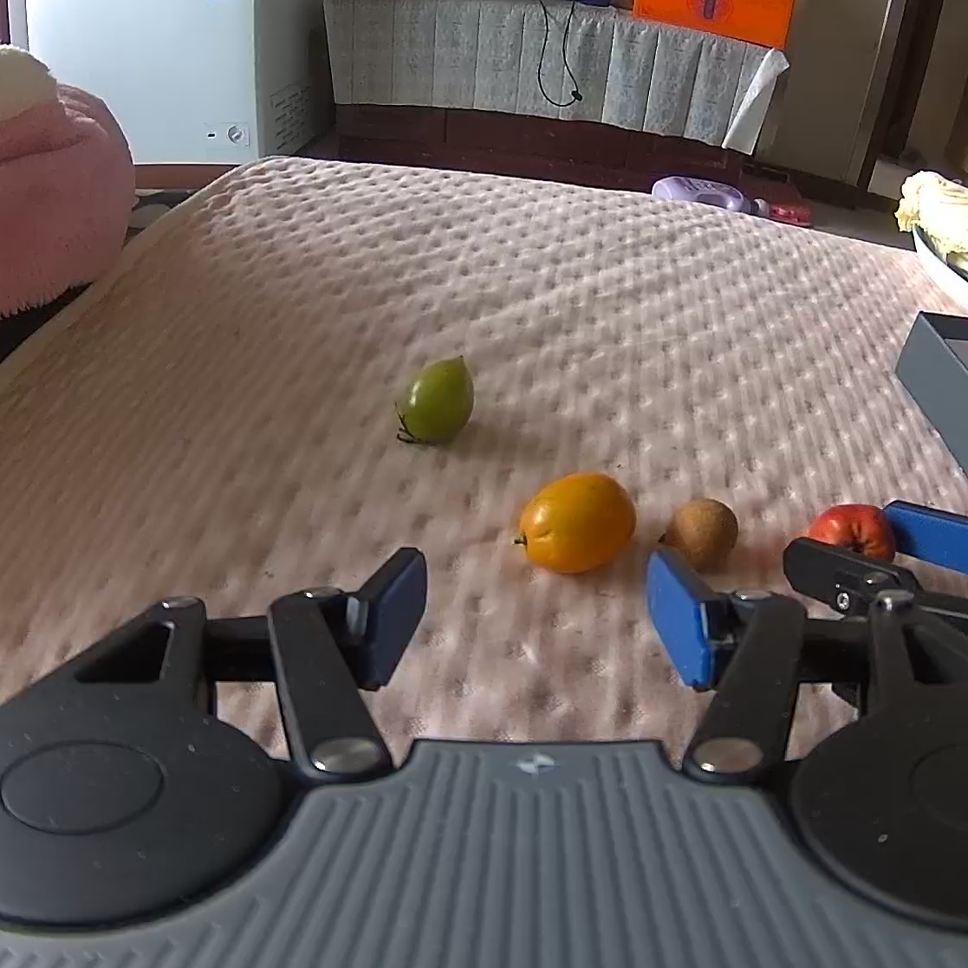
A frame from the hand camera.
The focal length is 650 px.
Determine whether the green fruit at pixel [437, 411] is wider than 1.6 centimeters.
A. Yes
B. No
A.
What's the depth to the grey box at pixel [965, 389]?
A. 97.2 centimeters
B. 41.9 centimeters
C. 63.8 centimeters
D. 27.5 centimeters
D.
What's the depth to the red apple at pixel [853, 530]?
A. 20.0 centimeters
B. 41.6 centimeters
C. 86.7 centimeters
A.
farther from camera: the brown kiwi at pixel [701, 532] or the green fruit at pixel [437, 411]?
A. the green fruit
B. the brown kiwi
A.
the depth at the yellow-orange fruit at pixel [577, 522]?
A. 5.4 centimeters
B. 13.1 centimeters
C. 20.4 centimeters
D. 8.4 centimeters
C.
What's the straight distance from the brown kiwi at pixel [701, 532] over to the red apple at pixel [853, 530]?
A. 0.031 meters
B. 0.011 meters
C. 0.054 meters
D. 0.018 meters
C.
